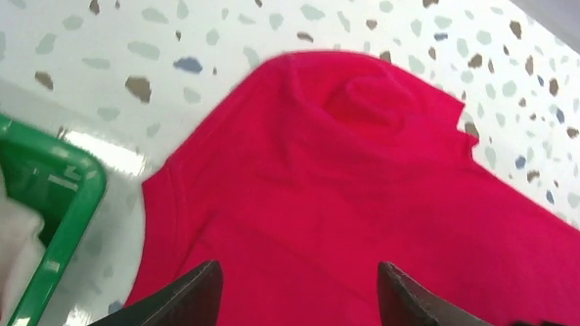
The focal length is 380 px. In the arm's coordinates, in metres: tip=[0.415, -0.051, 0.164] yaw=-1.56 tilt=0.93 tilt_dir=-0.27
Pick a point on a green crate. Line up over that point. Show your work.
Green crate: pixel (55, 178)
Going straight down, the gripper lands at: (236, 246)
Error right in the picture ≈ -0.110 m
Error up in the picture ≈ 0.043 m
Picture right, in the arm's axes = (cos(yaw), sin(yaw)) = (cos(-1.56), sin(-1.56)) = (0.011, -1.000)
Picture up, in the arm's axes = (-sin(yaw), cos(yaw)) = (1.000, 0.011)
Move = error right · picture right + error up · picture up = -0.110 · (0.011, -1.000) + 0.043 · (1.000, 0.011) = (0.042, 0.110) m
Target = tip + move = (0.415, -0.051) + (0.042, 0.110) = (0.457, 0.059) m
Distance to move = √(0.042² + 0.110²) = 0.118 m
Lined up before the move (within 0.02 m)? 0.118 ≥ 0.02, so no
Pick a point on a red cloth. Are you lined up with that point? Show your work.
Red cloth: pixel (331, 168)
Going straight down, the gripper lands at: (236, 246)
Error right in the picture ≈ 0.076 m
Error up in the picture ≈ 0.061 m
Picture right, in the arm's axes = (cos(yaw), sin(yaw)) = (cos(-1.56), sin(-1.56)) = (0.011, -1.000)
Picture up, in the arm's axes = (-sin(yaw), cos(yaw)) = (1.000, 0.011)
Move = error right · picture right + error up · picture up = 0.076 · (0.011, -1.000) + 0.061 · (1.000, 0.011) = (0.062, -0.075) m
Target = tip + move = (0.415, -0.051) + (0.062, -0.075) = (0.477, -0.126) m
Distance to move = √(0.062² + (-0.075)²) = 0.097 m
Lined up (within 0.02 m)? 0.097 ≥ 0.02, so no
